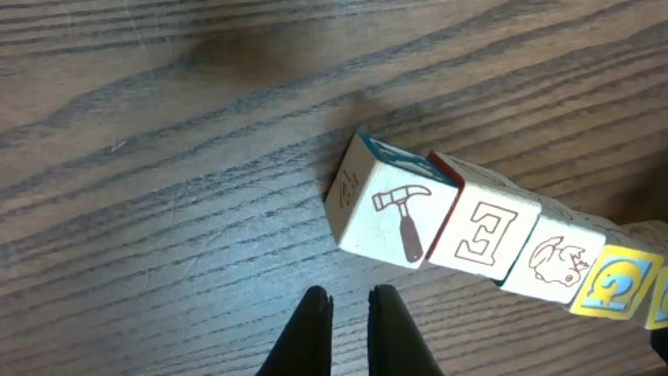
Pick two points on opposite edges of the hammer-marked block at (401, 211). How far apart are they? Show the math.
Physical size ~ 3.7 cm
Opposite edges: (335, 181), (438, 228)
Size in the image = sqrt((438 - 335)**2 + (228 - 181)**2) = 113 px
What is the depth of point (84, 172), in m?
0.142
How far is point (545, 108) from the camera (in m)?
0.165
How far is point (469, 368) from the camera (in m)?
0.204
